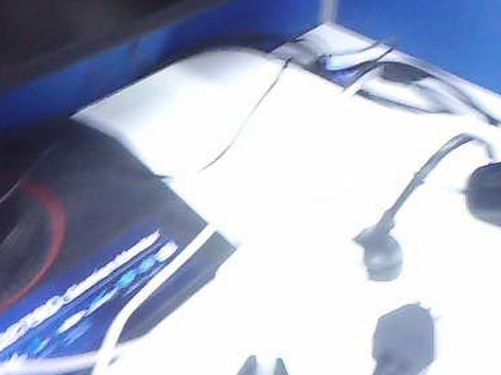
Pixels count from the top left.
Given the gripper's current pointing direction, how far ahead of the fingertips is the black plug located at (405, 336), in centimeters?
14.4 centimeters.

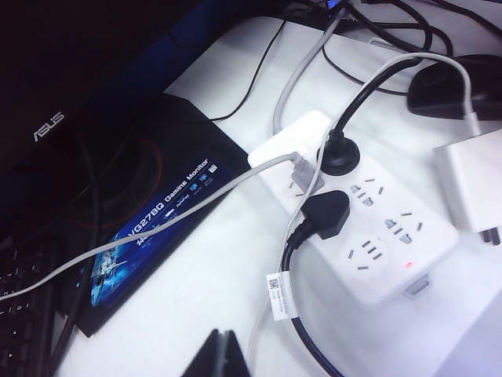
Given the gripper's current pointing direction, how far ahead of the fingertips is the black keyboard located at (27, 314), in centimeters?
16.9 centimeters.

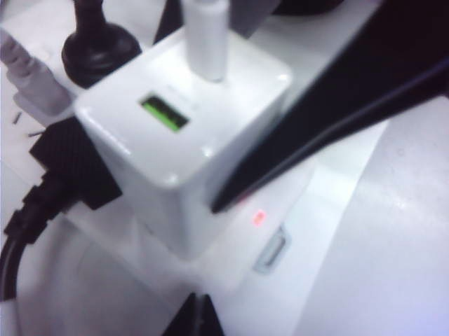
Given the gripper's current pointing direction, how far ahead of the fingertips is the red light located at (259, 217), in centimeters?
6.3 centimeters.

